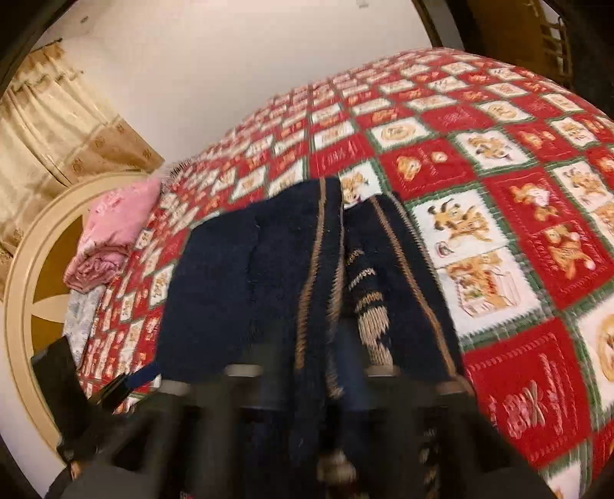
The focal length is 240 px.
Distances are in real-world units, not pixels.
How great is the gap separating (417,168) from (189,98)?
192.1cm

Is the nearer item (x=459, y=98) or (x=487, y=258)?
(x=487, y=258)

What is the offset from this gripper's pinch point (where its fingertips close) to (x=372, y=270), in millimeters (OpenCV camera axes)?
(42, -32, 30)

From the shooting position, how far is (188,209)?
1.827 feet

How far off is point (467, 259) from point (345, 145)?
254 mm

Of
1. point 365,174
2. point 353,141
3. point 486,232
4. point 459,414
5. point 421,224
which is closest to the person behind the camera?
point 459,414

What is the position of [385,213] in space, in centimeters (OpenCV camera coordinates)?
(6.2, -4.1, 18.4)

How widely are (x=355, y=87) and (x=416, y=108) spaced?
13.50 inches

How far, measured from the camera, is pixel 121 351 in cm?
35.5

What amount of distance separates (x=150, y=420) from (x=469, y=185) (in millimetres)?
274

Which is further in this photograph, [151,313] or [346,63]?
[346,63]

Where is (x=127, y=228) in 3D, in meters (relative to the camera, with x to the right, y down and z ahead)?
(-0.707, -0.136, 0.706)

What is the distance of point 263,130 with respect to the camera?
664mm

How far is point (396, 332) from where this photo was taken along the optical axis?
0.437 feet

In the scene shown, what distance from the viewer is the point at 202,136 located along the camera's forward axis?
1556 millimetres

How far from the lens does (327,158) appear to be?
32.5cm

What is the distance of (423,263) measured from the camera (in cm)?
15.0

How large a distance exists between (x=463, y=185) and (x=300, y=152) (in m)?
0.295

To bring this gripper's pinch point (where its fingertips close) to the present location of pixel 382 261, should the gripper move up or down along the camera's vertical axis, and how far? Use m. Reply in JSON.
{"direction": "up", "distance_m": 0.038}

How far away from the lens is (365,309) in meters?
0.141

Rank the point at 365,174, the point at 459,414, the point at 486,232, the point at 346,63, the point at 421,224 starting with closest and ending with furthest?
the point at 459,414 < the point at 486,232 < the point at 421,224 < the point at 365,174 < the point at 346,63

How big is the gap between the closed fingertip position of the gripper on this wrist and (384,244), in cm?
8.6

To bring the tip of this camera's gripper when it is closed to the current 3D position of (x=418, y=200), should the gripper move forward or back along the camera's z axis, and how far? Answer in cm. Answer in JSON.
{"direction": "forward", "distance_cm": 7.5}

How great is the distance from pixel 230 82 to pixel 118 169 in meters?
1.042

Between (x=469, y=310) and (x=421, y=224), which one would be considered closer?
(x=469, y=310)

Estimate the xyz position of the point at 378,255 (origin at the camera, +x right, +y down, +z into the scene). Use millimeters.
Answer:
(51, -6, 169)

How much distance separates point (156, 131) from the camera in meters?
1.363
